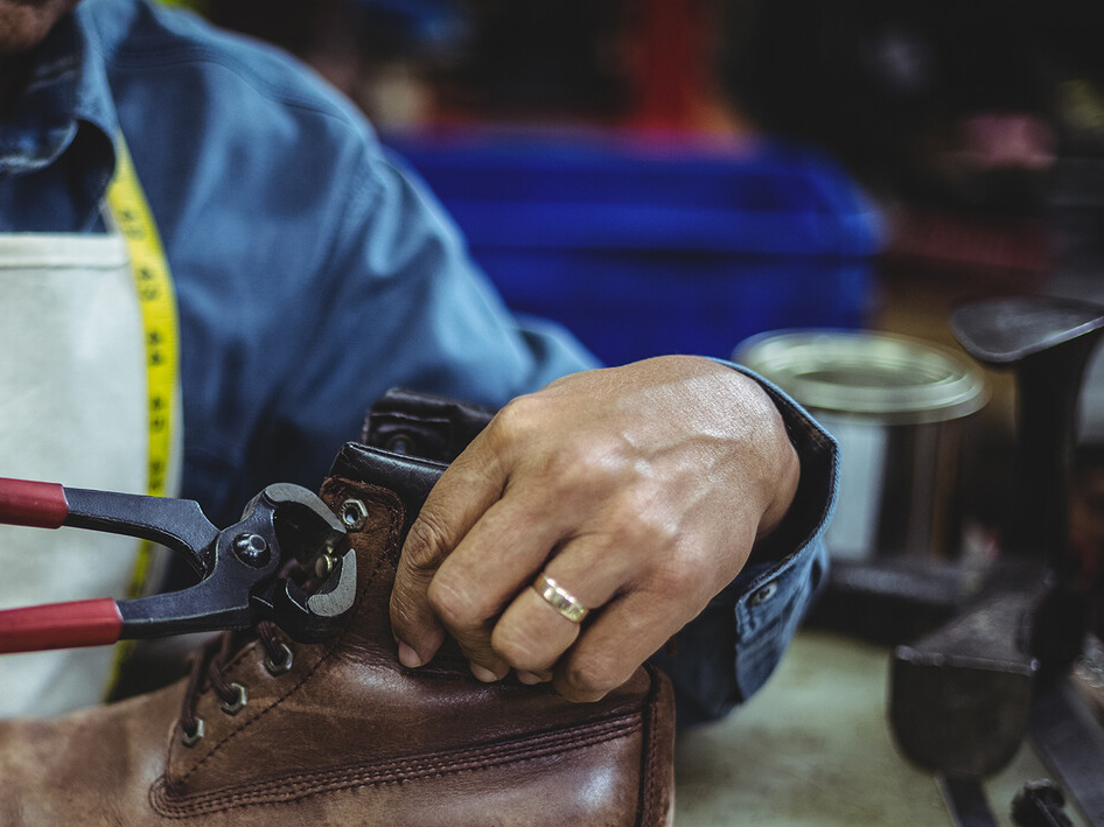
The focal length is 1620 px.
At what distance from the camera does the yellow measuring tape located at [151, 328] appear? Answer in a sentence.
From the lens, the yellow measuring tape located at [151, 328] is about 70.5 cm away.
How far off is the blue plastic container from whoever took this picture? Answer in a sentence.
The blue plastic container lies at roughly 108.3 cm from the camera.
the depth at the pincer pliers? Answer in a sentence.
The image puts the pincer pliers at a depth of 54.9 cm.
